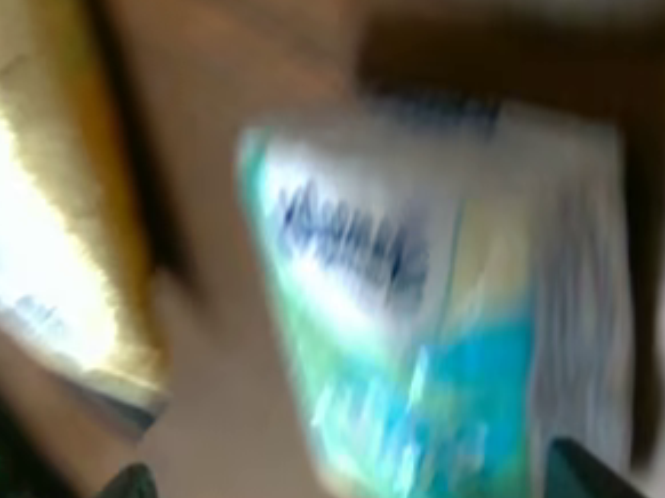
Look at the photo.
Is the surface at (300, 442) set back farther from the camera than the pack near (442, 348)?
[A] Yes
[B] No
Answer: [A] Yes
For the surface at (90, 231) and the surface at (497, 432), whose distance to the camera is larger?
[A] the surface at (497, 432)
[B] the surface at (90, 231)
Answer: [B] the surface at (90, 231)
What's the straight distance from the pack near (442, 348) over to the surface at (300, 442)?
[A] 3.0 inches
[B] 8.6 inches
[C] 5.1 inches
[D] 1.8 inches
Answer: [C] 5.1 inches
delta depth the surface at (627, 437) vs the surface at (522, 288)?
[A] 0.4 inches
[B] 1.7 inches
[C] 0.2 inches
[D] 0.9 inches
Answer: [D] 0.9 inches
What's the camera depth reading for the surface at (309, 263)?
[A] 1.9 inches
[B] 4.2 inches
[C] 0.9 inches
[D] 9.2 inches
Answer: [B] 4.2 inches
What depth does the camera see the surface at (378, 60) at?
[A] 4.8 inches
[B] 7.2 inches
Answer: [A] 4.8 inches
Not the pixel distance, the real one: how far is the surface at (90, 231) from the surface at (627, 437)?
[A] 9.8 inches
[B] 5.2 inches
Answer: [B] 5.2 inches
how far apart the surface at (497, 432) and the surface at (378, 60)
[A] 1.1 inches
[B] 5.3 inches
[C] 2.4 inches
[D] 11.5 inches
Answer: [C] 2.4 inches
